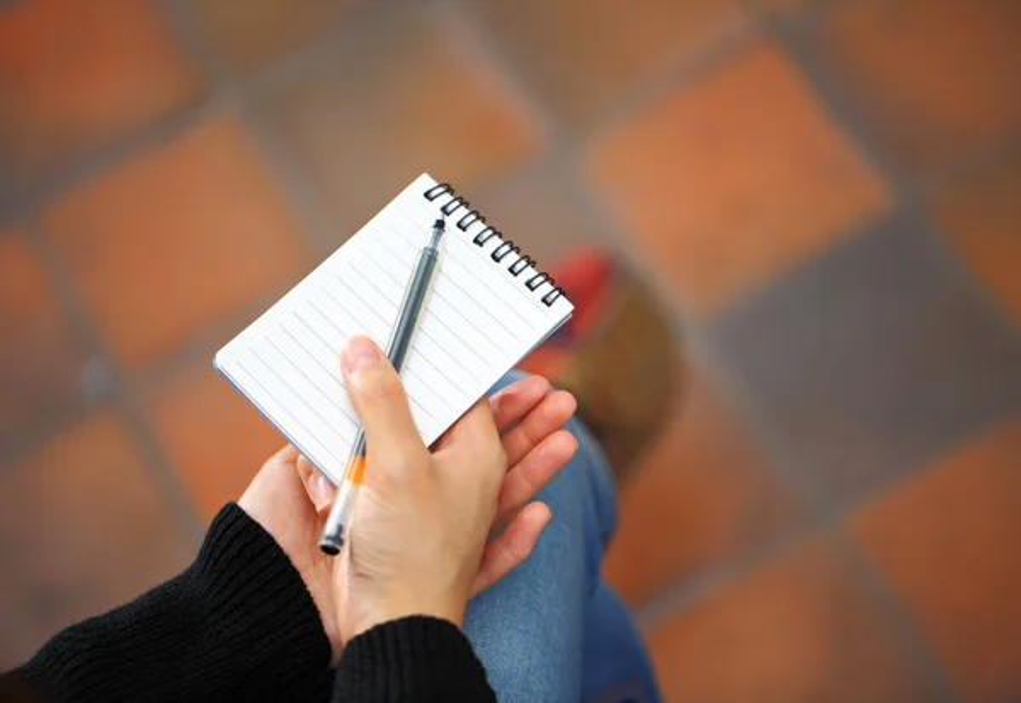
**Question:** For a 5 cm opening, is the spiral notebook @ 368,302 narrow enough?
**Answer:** no

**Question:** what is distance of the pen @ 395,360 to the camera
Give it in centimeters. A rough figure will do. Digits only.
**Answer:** 60

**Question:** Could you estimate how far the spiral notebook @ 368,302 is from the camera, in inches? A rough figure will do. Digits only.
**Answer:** 24

